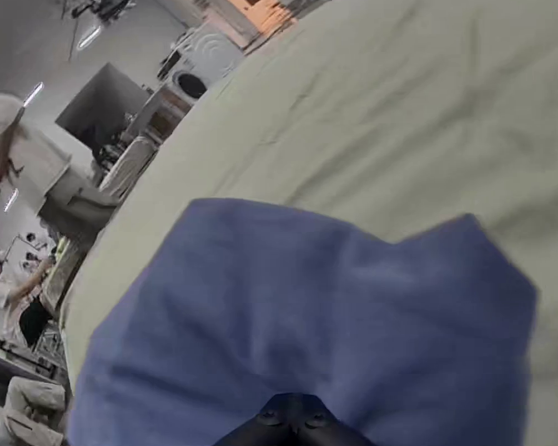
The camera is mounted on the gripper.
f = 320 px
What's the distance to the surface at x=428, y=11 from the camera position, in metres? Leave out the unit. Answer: 0.291
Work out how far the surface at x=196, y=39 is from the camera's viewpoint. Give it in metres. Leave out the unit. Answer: 2.696
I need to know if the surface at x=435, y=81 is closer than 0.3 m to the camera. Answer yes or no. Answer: Yes
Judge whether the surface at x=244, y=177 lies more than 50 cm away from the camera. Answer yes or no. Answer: No
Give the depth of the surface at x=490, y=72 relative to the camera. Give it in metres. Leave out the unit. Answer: 0.161
